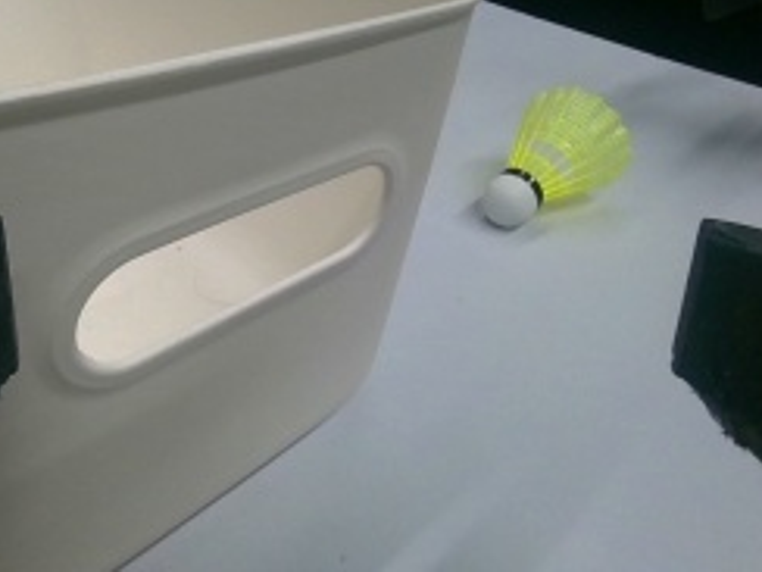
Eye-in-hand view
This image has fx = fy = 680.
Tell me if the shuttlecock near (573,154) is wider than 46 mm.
Yes
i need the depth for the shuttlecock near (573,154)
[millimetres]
About 355 mm
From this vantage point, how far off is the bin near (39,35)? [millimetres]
About 346 mm
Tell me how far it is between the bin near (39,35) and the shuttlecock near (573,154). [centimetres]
About 28.3 cm
